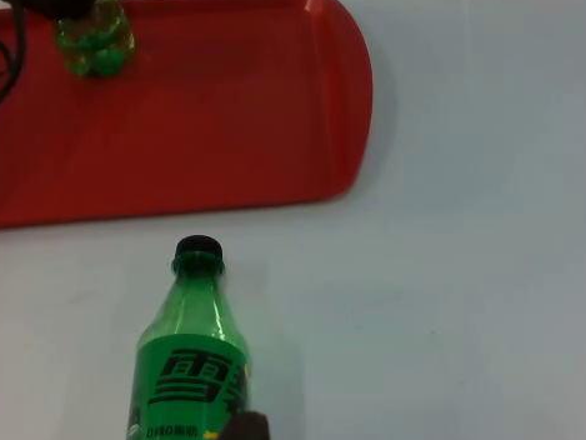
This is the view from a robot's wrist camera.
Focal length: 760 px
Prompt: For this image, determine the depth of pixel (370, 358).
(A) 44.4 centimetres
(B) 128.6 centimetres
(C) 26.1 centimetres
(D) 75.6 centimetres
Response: (A)

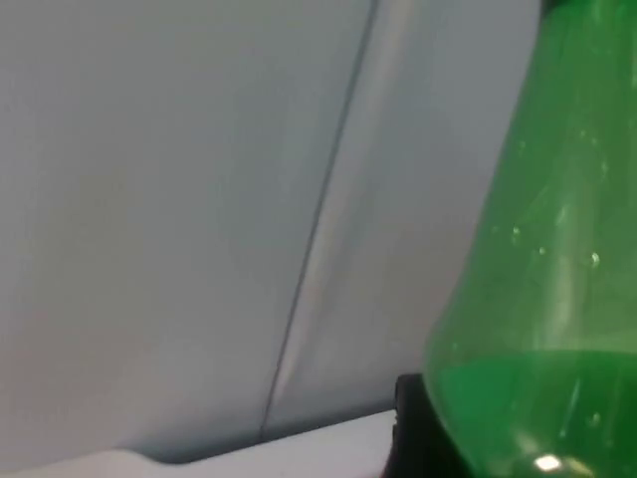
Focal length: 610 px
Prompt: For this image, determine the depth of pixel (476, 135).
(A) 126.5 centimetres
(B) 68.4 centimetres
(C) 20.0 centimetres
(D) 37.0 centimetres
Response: (D)

